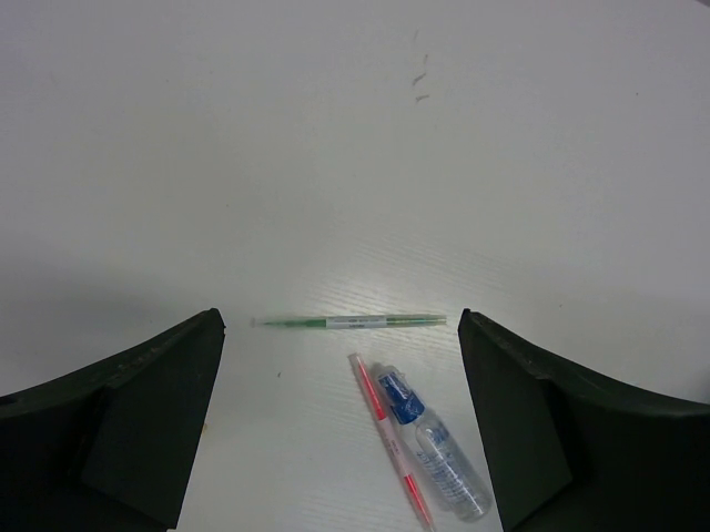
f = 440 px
Depth reading at the spot at pixel (17,418)?
A: 6.2 cm
B: 10.9 cm
C: 34.1 cm
D: 19.3 cm
A
closer one? the spot at pixel (277,381) / the spot at pixel (557,61)
A: the spot at pixel (557,61)
B: the spot at pixel (277,381)
B
Not the pixel distance, the real one: how far is the spot at pixel (266,276) from the spot at pixel (277,381)?
A: 7.9 cm
B: 4.7 cm
C: 13.3 cm
A
Camera-to-spot at pixel (24,109) range?
A: 4.2 cm
B: 15.6 cm
C: 30.1 cm
D: 8.1 cm
C
Under 50 cm from the camera, the spot at pixel (266,276)?
A: Yes
B: No
A
Could you estimate how far the spot at pixel (285,191) is from the camera?
A: 96.1 cm
B: 57.1 cm
C: 33.9 cm
C
Distance of the spot at pixel (365,175) from camera < 70 cm?
A: No
B: Yes
B
